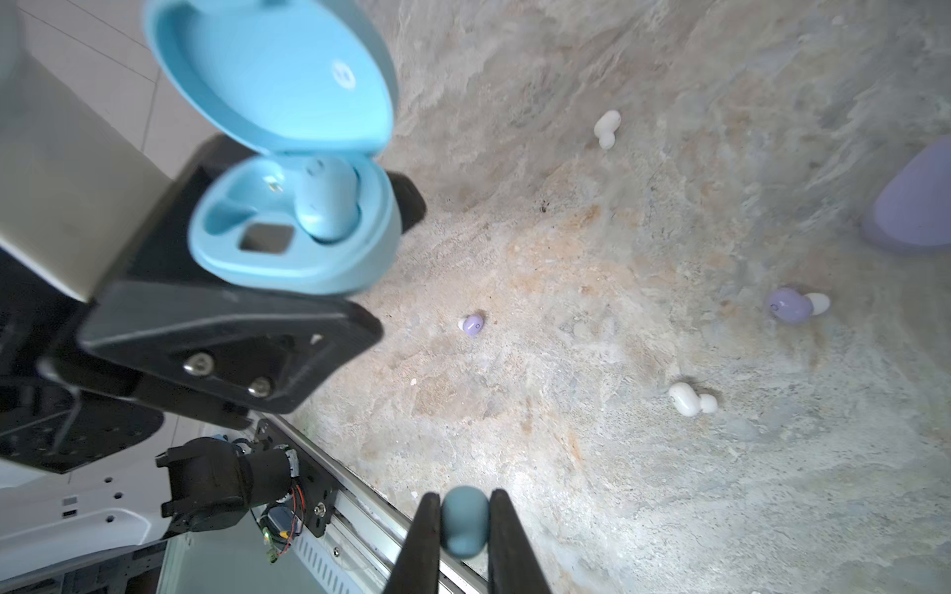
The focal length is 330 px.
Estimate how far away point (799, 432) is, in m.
0.203
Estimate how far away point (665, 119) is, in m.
0.264
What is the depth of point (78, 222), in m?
0.106
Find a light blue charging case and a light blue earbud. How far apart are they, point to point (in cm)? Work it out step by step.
Light blue charging case: pixel (282, 69), depth ≈ 8.3 cm
Light blue earbud: pixel (325, 196), depth ≈ 8.0 cm
Offset in the image plane ≈ 3.3 cm
Depth offset = 8.3 − 8.0 = 0.3 cm
Straight-line distance = √(offset in the image plane² + depth offset²) = √(3.3² + 0.3²) = 3.3 cm
